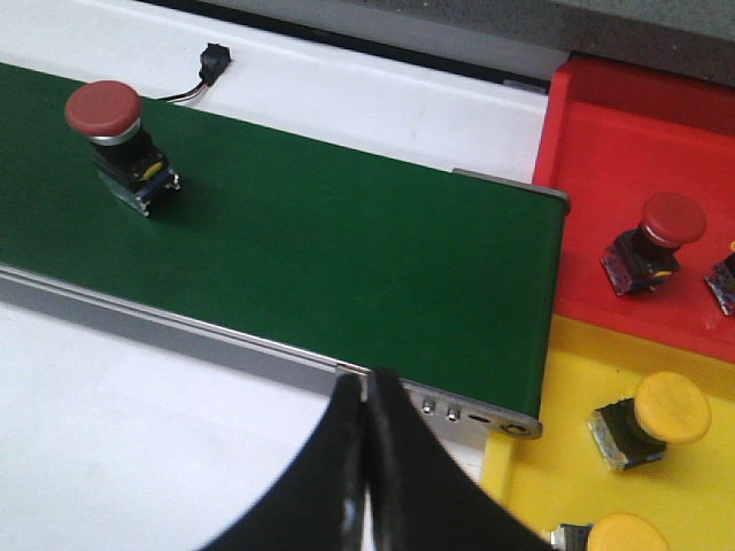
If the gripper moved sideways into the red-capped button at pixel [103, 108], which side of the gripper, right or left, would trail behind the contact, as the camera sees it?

Right.

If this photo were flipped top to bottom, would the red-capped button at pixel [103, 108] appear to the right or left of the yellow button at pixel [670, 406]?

Left.

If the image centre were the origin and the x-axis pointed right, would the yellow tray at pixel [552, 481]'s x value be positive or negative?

Positive.

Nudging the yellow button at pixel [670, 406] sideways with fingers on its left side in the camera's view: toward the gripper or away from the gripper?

Away from the gripper.

